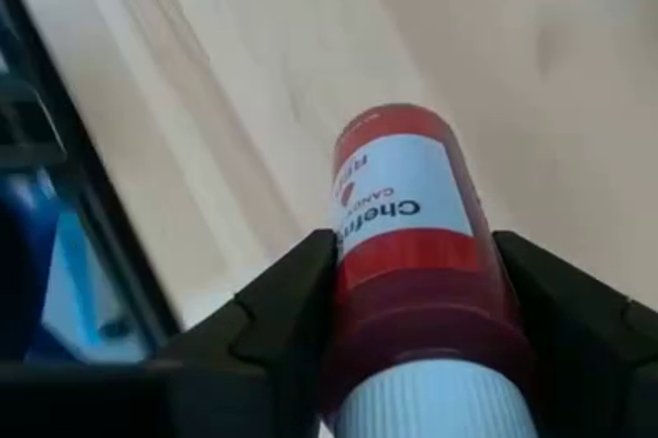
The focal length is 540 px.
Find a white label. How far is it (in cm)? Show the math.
Position in the image: (393, 185)
Edge pixels: (331, 202), (456, 180)
Span in the image = √((456 − 331)² + (202 − 180)²) = 127 px
True span ≈ 2.5 cm
Distance from the camera = focal length × true span / span in the image = 540 × 2.5 / 127 = 10.6 cm
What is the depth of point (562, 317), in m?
0.074
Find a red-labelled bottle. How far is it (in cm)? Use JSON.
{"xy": [427, 377], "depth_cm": 6.5}
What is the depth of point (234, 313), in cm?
7.0
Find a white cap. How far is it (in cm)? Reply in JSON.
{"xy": [433, 413], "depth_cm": 6.1}
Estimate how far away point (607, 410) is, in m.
0.064
